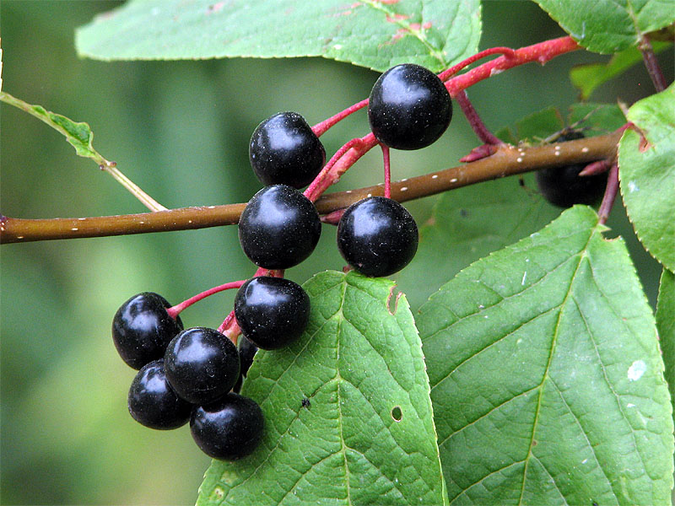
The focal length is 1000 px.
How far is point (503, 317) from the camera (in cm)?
9.7
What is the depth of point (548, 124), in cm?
13.1
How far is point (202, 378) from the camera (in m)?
0.09
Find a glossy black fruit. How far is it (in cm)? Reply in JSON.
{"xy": [409, 107], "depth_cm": 9.1}
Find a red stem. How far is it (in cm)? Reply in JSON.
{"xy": [451, 87], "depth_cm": 10.0}
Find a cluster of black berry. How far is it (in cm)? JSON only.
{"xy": [274, 246], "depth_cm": 8.9}
